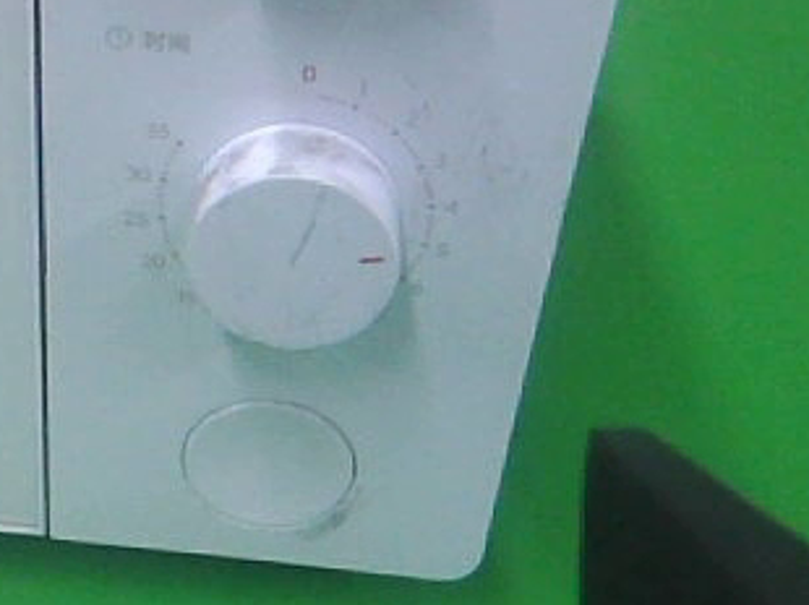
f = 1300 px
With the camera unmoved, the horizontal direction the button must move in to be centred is right.
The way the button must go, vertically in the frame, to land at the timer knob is up.
